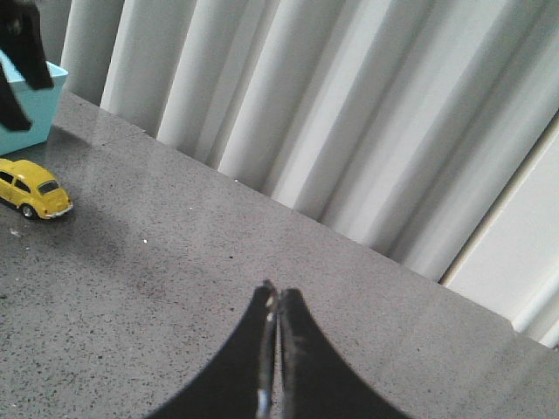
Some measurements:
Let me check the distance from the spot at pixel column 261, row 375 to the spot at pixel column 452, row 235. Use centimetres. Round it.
65 centimetres
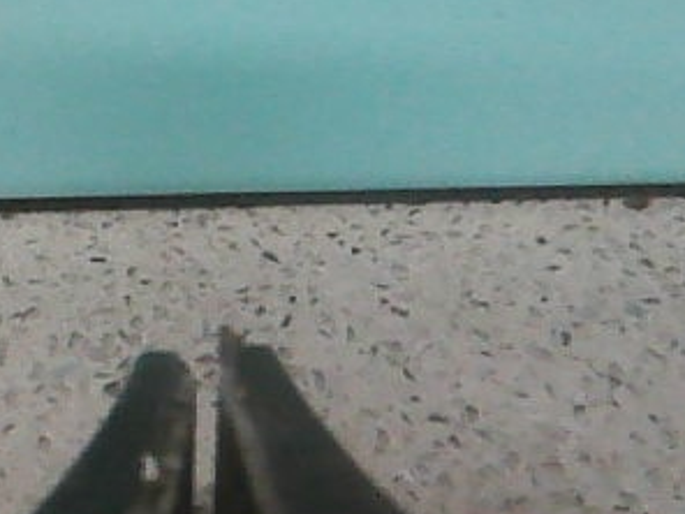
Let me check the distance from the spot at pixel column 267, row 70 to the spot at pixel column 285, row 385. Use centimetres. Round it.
7 centimetres
